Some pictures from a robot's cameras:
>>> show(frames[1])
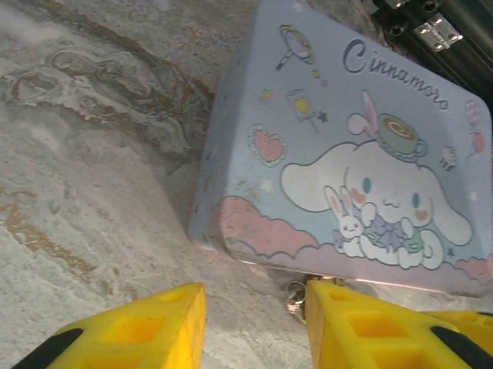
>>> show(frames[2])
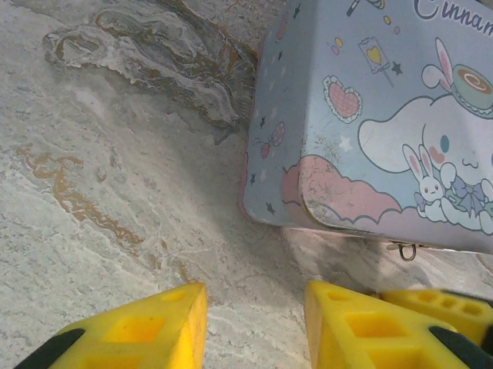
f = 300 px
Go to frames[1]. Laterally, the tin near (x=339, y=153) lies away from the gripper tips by 41 millimetres to the right.
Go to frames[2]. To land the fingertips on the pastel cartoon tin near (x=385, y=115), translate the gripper 54 millimetres to the right, 44 millimetres up and 56 millimetres forward.
